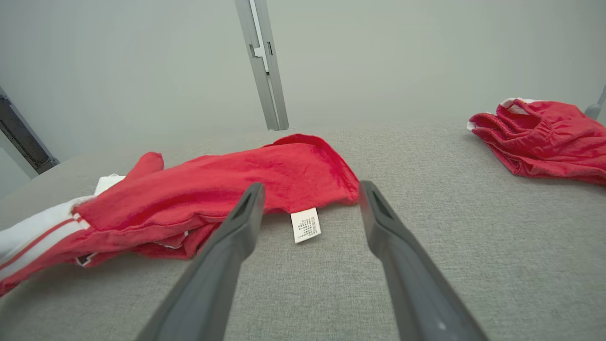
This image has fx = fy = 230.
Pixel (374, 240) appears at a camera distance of 87 mm.
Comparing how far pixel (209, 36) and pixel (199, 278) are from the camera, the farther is pixel (209, 36).
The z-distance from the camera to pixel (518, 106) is 292 mm.
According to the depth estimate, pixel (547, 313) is 149 mm from the camera.
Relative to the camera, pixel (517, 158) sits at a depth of 260 mm.
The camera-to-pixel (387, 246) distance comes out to 78 mm.
